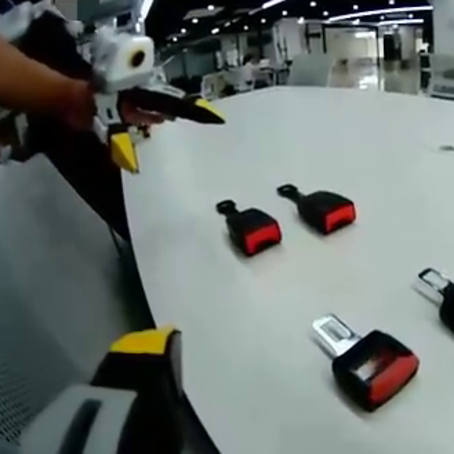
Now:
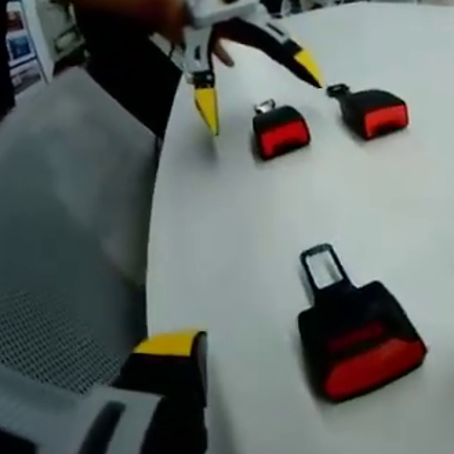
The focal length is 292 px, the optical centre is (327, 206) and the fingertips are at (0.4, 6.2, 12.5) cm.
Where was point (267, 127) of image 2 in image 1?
[248, 230]
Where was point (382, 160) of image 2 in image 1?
[341, 249]
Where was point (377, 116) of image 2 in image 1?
[334, 216]
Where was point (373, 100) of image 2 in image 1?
[326, 201]
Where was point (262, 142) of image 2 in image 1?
[246, 243]
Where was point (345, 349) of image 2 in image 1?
[374, 370]
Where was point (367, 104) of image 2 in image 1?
[323, 205]
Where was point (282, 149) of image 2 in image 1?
[260, 247]
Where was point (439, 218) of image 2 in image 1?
[393, 284]
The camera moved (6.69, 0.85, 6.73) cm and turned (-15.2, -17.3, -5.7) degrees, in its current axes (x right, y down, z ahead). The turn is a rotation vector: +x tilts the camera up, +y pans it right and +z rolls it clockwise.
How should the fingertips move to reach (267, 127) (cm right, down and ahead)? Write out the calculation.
In image 1: (248, 230)
Lens distortion: small
With the camera's turn undone = (248, 230) rotated by (15.2, 17.3, 5.7) degrees = (340, 148)
Disparity in x = 340 - 267 = 73 px
Pixels from centre = 340 - 327 = 13 px
Depth = (focal length × move right - pixels from centre × move ahead) / disparity = (292 × 6.69 - 13 × 6.73) / 73 = (1953.48 - 87.49) / 73 = 1865.99 / 73 = 25.6 cm
Right of the camera ≈ -5.5 cm
Down from the camera ≈ -7.2 cm
From the fingertips = (right, down, depth) - fingertips = (-5.5, -7.2, 25.6) - (0.4, 6.2, 12.5) = (-5.9, -13.4, 13.1) cm
Between the fingers? no
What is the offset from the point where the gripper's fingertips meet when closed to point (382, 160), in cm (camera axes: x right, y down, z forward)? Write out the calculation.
In image 1: (341, 249)
Lens distortion: small
With the camera's turn undone = (341, 249) rotated by (15.2, 17.3, 5.7) degrees = (433, 177)
Disparity in x = 433 - 382 = 51 px
Pixels from centre = 433 - 327 = 106 px
Depth = (focal length × move right - pixels from centre × move ahead) / disparity = (292 × 6.69 - 106 × 6.73) / 51 = (1953.48 - 713.38) / 51 = 1240.1 / 51 = 24.3 cm
Right of the camera = (x - centre x) × depth / focal length = (382 - 327) × 24.3 / 292 = 4.6 cm
Down from the camera = (y - centre y) × depth / focal length = (160 - 206) × 24.3 / 292 = -3.8 cm
From the fingertips = (right, down, depth) - fingertips = (4.6, -3.8, 24.3) - (0.4, 6.2, 12.5) = (4.2, -10.0, 11.8) cm
Between the fingers? no
